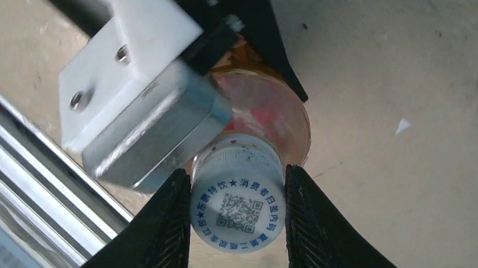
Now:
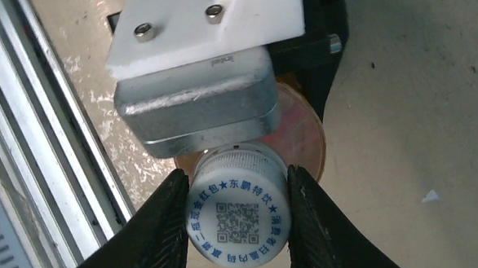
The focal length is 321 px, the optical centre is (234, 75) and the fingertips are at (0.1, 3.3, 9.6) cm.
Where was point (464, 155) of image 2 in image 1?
[419, 76]
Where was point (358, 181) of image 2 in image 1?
[332, 135]
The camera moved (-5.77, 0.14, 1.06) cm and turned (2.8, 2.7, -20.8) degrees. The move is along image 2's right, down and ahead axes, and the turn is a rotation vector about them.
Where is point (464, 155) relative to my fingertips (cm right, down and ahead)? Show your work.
Same point in image 1: (419, 76)
Lens distortion: small
Without the rotation = (419, 76) rotated by (-2.8, -2.7, 20.8) degrees = (386, 153)
Parallax in x = 386 - 464 = -78 px
Pixels from centre = 386 - 234 = 152 px
Depth = (focal length × move right - pixels from centre × move ahead) / parallax = (321 × (-5.77) - 152 × 1.06) / (-78) = (-1852.17 - 161.12) / (-78) = -2013.29 / (-78) = 25.8 cm
Right of the camera ≈ 18.8 cm
Down from the camera ≈ 6.5 cm
From the fingertips = (right, down, depth) - fingertips = (18.8, 6.5, 25.8) - (0.1, 3.3, 9.6) = (18.7, 3.2, 16.2) cm
Between the fingers? no
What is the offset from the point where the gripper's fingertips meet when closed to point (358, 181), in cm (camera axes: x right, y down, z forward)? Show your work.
Same point in image 1: (332, 135)
Lens distortion: small
Without the rotation = (332, 135) rotated by (-2.8, -2.7, 20.8) degrees = (287, 179)
Parallax in x = 287 - 358 = -71 px
Pixels from centre = 287 - 234 = 53 px
Depth = (focal length × move right - pixels from centre × move ahead) / parallax = (321 × (-5.77) - 53 × 1.06) / (-71) = (-1852.17 - 56.18) / (-71) = -1908.35 / (-71) = 26.9 cm
Right of the camera = (x - centre x) × depth / focal length = (358 - 234) × 26.9 / 321 = 10.4 cm
Down from the camera = (y - centre y) × depth / focal length = (181 - 75) × 26.9 / 321 = 8.9 cm
From the fingertips = (right, down, depth) - fingertips = (10.4, 8.9, 26.9) - (0.1, 3.3, 9.6) = (10.3, 5.6, 17.3) cm
Between the fingers? no
